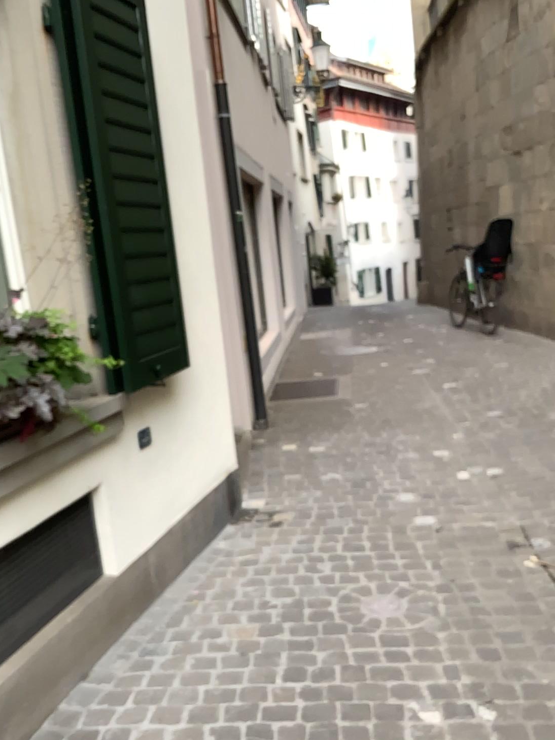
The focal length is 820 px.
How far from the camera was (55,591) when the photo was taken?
9.07ft

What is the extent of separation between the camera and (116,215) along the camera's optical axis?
9.87 feet

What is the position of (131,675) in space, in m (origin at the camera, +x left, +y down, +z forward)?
(0.49, 1.03, 2.72)

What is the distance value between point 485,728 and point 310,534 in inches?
65.5

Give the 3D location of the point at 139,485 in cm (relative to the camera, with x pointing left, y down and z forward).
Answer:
(56, 47, 330)

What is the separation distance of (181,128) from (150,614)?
223cm

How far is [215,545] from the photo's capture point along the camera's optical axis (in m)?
3.86

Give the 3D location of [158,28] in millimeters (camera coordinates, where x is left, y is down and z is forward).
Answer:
(536, -1535, 3789)

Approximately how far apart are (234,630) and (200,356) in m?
1.46

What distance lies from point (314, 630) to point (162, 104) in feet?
7.79

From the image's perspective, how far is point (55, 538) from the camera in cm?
275

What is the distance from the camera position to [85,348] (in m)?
2.85

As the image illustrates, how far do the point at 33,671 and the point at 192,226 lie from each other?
2.20 meters

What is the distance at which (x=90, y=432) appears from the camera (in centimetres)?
283

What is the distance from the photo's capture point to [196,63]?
4172mm

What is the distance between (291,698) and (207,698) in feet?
0.88

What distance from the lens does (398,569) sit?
3.47 m

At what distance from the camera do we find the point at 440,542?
3.74 meters
